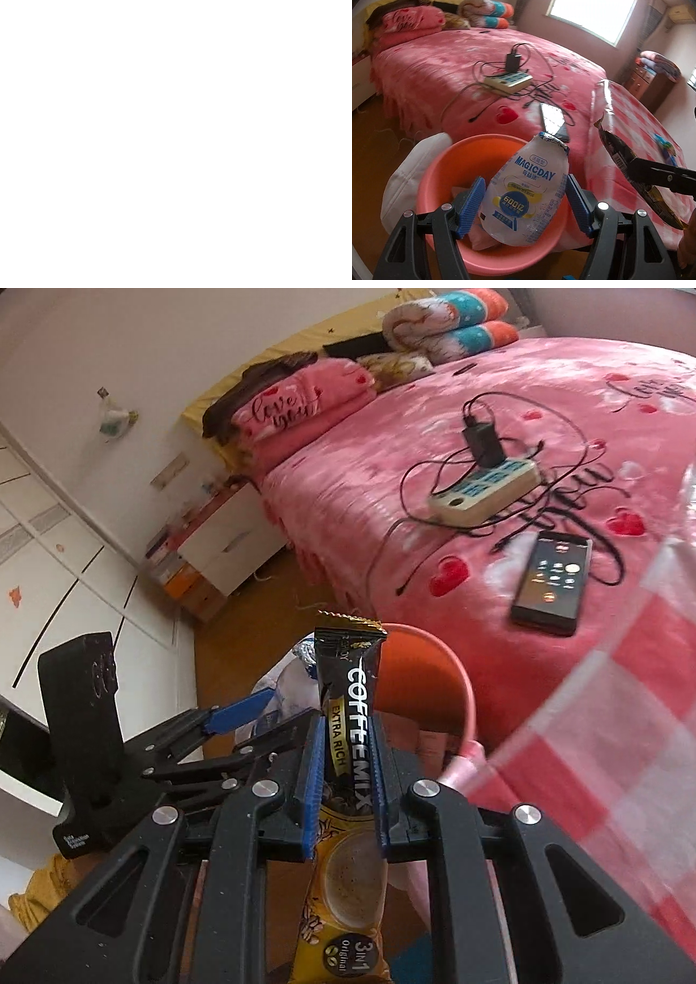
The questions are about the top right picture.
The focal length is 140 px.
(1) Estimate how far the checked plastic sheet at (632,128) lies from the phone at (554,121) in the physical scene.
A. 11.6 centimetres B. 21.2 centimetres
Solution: B. 21.2 centimetres
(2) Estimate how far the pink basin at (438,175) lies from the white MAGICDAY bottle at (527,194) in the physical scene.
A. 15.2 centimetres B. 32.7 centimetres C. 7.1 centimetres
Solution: A. 15.2 centimetres
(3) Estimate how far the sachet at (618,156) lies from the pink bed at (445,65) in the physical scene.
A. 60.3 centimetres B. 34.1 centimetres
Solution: A. 60.3 centimetres
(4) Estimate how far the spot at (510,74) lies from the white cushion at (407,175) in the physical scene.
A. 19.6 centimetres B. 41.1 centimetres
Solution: B. 41.1 centimetres
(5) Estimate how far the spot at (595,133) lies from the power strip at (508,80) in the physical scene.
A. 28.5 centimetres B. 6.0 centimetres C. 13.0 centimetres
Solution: A. 28.5 centimetres
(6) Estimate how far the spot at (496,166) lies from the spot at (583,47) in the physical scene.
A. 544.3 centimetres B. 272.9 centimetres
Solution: B. 272.9 centimetres
